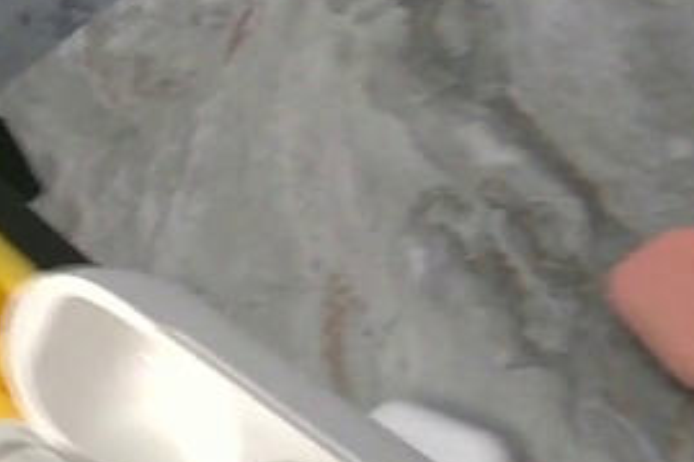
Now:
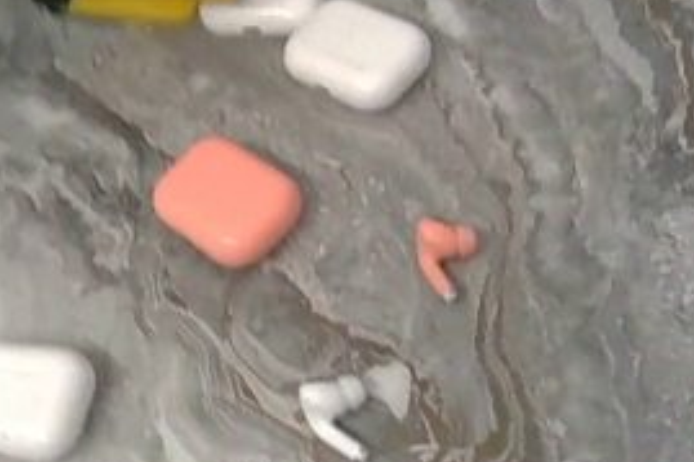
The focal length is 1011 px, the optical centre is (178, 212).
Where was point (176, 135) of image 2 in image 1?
[641, 206]
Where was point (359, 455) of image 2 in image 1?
out of view
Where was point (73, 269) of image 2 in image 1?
[499, 336]
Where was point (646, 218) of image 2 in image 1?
out of view
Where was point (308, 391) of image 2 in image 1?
out of view
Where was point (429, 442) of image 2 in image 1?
out of view
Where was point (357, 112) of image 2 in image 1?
out of view
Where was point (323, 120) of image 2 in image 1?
out of view
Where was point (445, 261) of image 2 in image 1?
out of view
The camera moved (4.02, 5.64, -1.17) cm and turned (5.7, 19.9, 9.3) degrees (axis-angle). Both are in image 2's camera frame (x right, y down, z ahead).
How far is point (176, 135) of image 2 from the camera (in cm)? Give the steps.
Match in image 1: (641, 206)
Lens distortion: small
Without the rotation = (641, 206) rotated by (-5.7, -19.9, -9.3) degrees = (264, 262)
Parallax in y = 262 - 135 = 127 px
Pixels from centre = 262 - 212 = 50 px
Depth = (focal length * move down - pixels from centre * move ahead) / parallax = (1011 * 5.64 - 50 * (-1.17)) / 127 = (5702.04 - (-58.5)) / 127 = 5760.54 / 127 = 45.4 cm
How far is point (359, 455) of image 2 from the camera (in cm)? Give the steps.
Match in image 1: out of view, so can't triangulate
Estimated depth ~ 33.5 cm
